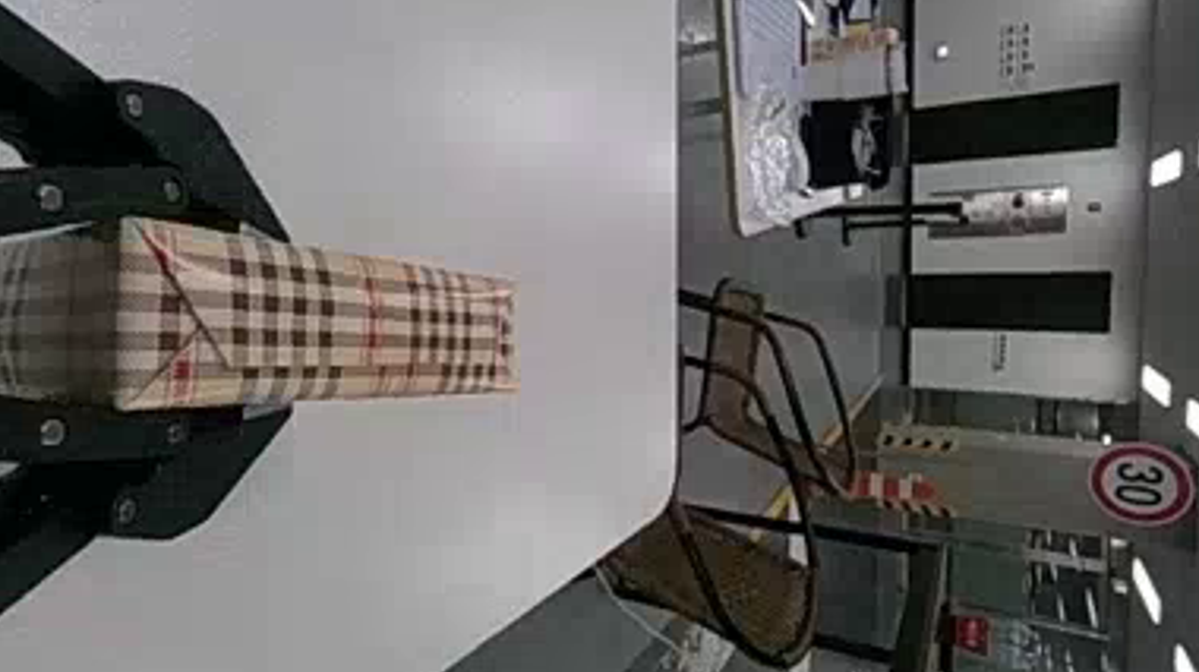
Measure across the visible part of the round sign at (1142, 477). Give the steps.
Real size ≈ 45.1 cm
Endpoints: (1142, 446), (1142, 525)
Size in pixels = 525 − 446 = 79 px
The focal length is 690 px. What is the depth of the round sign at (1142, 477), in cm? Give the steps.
Distance = focal length × real size / size in pixels = 690 × 45.1 / 79 = 393.9 cm
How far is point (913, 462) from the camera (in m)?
7.214
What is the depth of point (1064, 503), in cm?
652.1
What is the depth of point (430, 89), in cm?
32.7
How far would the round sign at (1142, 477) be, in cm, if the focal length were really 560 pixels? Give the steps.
Distance = focal length × real size / size in pixels = 560 × 45.1 / 79 = 319.7 cm
